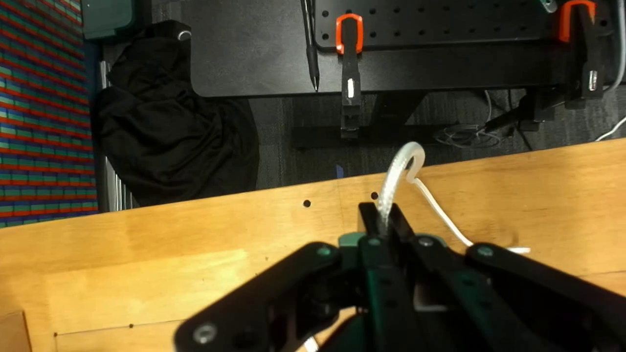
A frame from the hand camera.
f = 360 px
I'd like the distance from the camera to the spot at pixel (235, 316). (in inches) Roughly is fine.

4 inches

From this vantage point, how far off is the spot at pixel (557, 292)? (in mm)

100 millimetres

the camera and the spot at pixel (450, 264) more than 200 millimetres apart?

nope

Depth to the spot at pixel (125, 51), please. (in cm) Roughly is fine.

146 centimetres

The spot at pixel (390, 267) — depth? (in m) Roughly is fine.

0.11 metres

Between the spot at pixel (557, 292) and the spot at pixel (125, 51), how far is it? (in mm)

1692 millimetres

